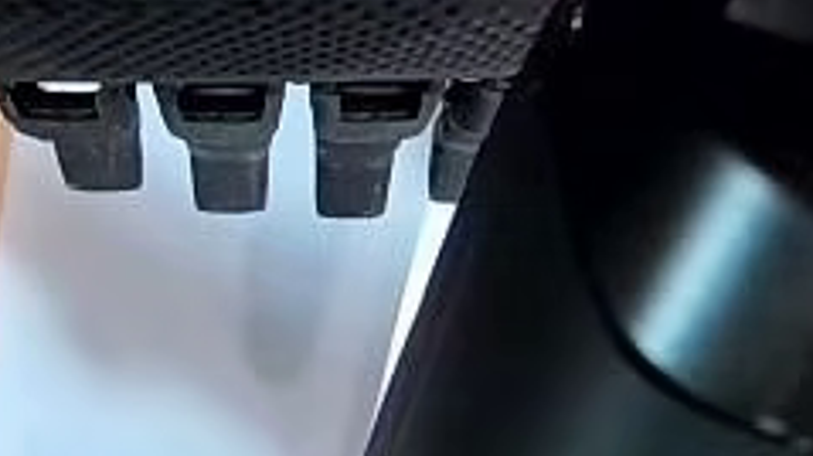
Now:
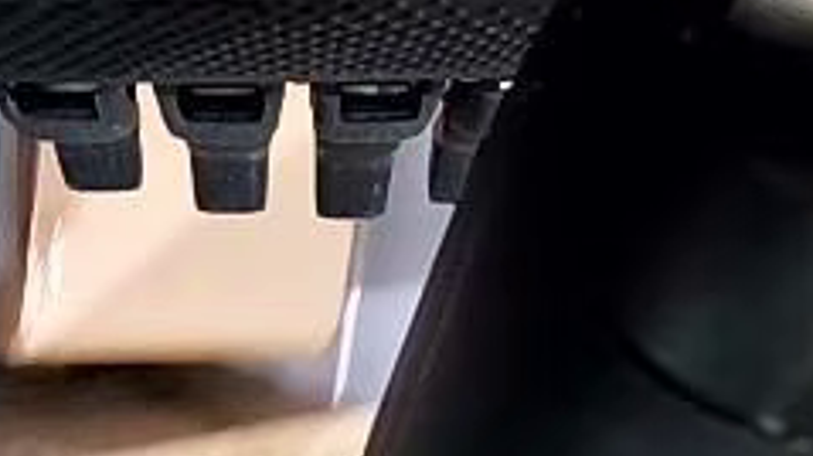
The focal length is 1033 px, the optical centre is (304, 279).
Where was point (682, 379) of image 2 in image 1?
on the gripper
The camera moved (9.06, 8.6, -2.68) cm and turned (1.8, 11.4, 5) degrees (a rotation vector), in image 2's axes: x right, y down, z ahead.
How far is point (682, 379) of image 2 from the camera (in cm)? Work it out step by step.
Match in image 1: it moves with the camera, so can't triangulate
Depth by eye ≈ 5.2 cm
